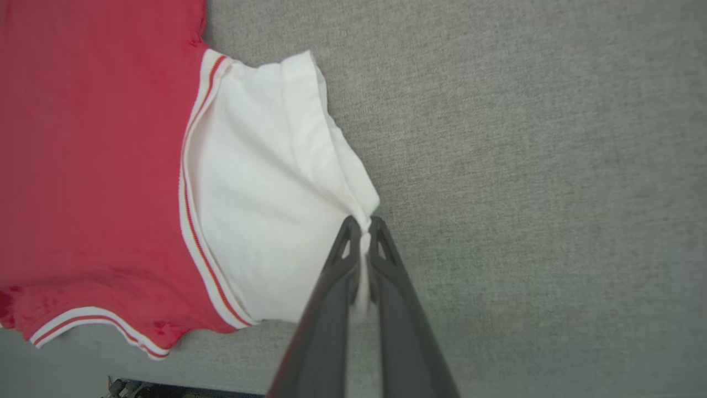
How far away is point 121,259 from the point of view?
170 millimetres

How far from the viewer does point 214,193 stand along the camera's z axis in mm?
141

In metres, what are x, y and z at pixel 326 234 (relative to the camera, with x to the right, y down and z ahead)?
(-0.012, 0.016, 0.121)

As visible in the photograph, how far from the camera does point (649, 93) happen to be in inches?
4.29

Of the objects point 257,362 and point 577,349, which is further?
point 257,362

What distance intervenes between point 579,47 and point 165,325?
0.27 metres

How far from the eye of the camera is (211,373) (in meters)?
0.17

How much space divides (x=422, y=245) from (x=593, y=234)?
74 mm

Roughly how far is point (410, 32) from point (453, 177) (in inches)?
2.92

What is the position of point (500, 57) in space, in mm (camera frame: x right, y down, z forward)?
(68, -65, 122)

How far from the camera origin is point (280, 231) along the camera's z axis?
129 millimetres

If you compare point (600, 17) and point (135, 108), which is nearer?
point (600, 17)

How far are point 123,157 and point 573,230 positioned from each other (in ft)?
0.83

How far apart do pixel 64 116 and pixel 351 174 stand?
21.6cm

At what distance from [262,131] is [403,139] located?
66mm

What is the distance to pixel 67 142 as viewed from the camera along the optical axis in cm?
17.9

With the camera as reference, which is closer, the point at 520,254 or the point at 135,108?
the point at 520,254

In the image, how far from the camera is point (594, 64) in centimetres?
11.4

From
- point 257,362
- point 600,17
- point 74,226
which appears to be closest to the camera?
point 600,17

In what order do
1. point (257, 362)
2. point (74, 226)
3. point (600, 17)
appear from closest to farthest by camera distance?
point (600, 17), point (257, 362), point (74, 226)

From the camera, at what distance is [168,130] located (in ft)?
0.52

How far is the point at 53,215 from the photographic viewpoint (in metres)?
0.18

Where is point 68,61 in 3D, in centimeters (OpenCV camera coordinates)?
(-19.8, -9.5, 17.6)
